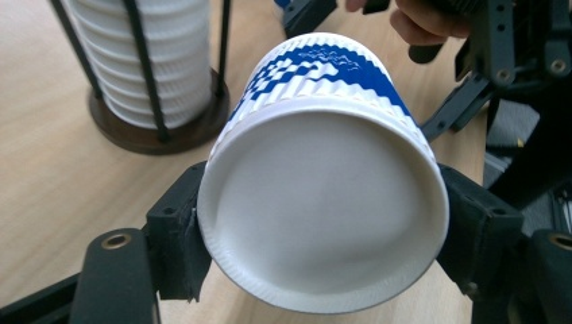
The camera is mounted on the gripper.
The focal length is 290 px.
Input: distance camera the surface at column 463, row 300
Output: 20.5 centimeters
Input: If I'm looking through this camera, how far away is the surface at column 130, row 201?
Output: 19.6 centimeters
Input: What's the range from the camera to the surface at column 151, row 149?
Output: 21.3 centimeters
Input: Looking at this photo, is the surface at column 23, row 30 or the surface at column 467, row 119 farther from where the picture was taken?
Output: the surface at column 23, row 30
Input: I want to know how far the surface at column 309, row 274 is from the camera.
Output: 7.7 centimeters
